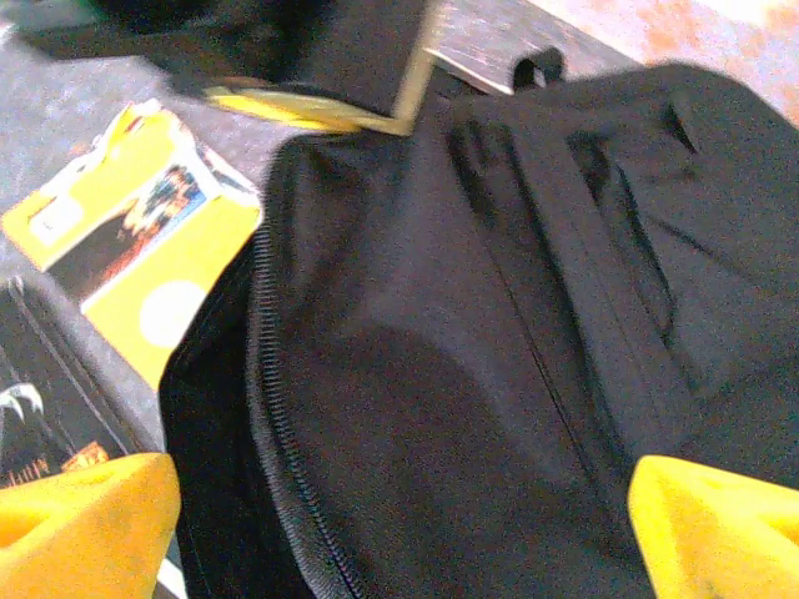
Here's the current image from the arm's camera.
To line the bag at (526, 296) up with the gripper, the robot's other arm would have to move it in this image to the left.
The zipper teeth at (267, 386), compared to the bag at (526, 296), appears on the left side in the image.
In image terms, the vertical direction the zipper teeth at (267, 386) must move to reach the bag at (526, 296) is up.
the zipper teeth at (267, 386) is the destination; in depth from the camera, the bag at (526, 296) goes closer
